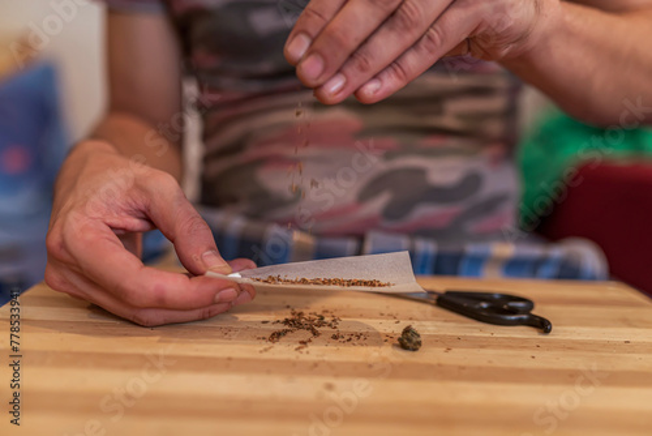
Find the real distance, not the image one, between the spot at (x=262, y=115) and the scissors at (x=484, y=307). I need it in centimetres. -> About 26 cm, straight-line.
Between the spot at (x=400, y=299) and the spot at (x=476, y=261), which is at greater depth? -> The spot at (x=476, y=261), it's more distant.
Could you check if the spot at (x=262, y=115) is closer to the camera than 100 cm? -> Yes
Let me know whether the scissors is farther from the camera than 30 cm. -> Yes
